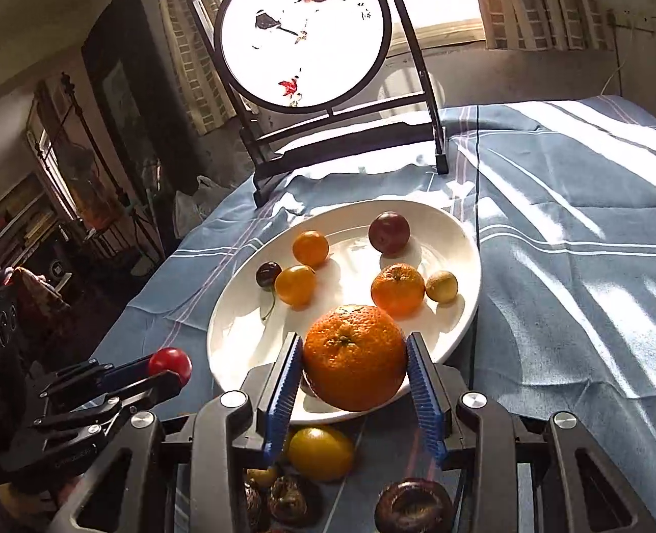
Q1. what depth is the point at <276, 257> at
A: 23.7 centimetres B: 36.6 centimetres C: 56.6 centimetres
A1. B

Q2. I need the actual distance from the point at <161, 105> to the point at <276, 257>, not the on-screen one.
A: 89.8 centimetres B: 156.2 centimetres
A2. B

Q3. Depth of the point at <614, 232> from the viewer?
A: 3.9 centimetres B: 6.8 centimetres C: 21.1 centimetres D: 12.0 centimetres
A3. C

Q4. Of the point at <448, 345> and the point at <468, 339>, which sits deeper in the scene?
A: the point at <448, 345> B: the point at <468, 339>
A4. B

